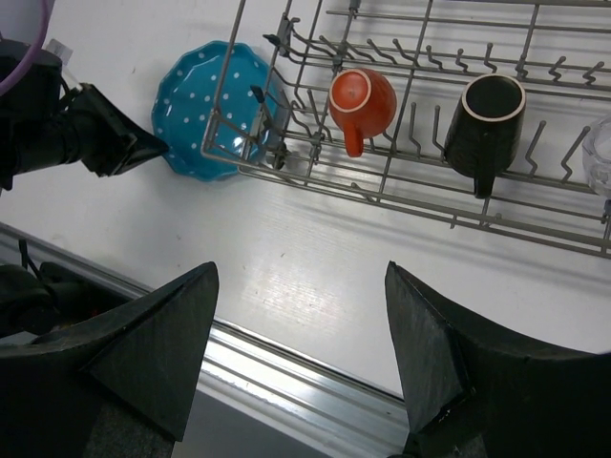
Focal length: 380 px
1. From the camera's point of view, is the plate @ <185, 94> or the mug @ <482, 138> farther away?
Between the mug @ <482, 138> and the plate @ <185, 94>, the more distant from the lens is the plate.
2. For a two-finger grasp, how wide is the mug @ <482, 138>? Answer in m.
The span of the mug @ <482, 138> from edge to edge is 0.060 m.
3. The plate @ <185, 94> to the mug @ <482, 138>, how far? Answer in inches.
The segment joining the plate @ <185, 94> and the mug @ <482, 138> has a length of 16.5 in.
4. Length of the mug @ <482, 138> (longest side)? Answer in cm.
The longest measurement of the mug @ <482, 138> is around 9.4 cm.
